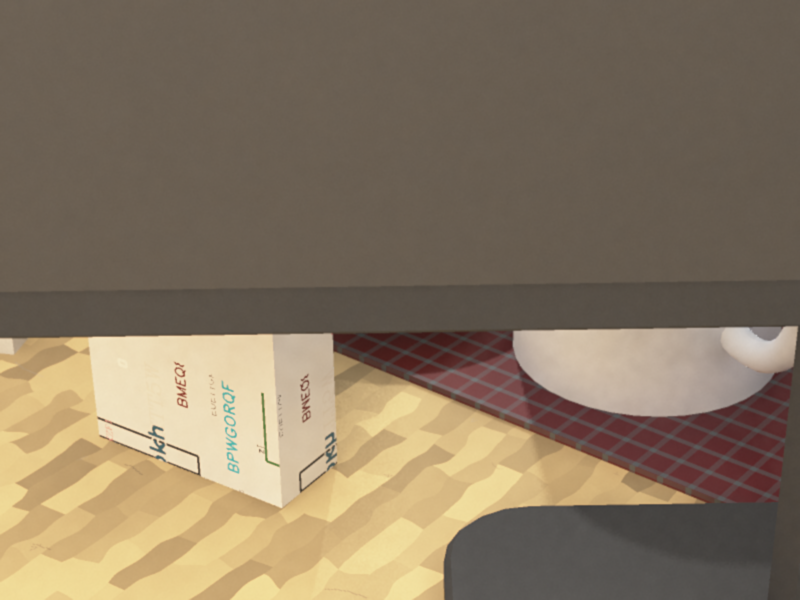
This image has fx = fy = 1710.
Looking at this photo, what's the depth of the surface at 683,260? 13.9 inches
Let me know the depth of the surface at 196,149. 13.5 inches
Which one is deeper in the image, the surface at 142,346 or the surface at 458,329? the surface at 142,346
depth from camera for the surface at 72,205 13.7 inches
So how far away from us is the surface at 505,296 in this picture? 14.1 inches
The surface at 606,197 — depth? 13.7 inches
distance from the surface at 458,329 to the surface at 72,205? 3.3 inches
